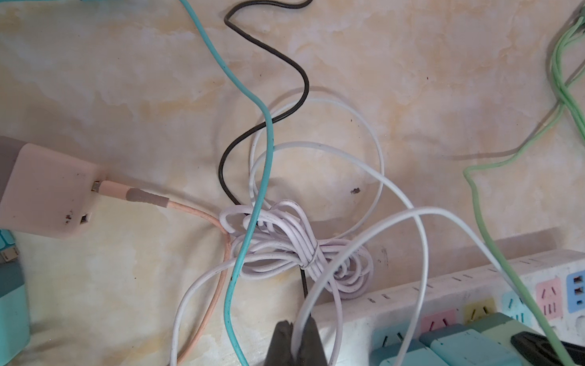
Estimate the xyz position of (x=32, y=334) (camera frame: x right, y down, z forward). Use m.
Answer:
(-0.150, 0.082, 0.155)

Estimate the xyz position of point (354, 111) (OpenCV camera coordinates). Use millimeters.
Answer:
(51, -55, 219)

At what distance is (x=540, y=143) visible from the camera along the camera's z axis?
0.945 ft

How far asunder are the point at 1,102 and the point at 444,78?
327mm

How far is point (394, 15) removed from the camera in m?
0.235

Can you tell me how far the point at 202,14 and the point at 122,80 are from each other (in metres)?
0.068

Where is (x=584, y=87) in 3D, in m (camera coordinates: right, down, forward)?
(0.343, -0.104, 0.314)

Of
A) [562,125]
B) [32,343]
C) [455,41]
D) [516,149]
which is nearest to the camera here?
[32,343]

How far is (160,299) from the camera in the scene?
17.5 centimetres

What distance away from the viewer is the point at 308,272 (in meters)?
0.193

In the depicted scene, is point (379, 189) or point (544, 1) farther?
point (544, 1)

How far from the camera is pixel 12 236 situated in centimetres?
15.3

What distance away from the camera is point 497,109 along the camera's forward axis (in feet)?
0.887

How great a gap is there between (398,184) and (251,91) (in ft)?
0.467

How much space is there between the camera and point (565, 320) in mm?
247

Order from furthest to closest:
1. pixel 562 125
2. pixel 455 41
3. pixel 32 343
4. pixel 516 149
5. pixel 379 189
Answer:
pixel 562 125 > pixel 516 149 > pixel 455 41 > pixel 379 189 > pixel 32 343

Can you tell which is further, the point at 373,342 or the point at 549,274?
the point at 549,274

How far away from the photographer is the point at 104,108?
0.550 feet

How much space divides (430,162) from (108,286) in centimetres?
26.3

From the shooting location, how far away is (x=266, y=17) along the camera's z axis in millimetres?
200

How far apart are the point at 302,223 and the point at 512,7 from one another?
1.021ft

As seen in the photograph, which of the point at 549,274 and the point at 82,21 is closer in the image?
the point at 82,21

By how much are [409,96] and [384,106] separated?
0.092ft
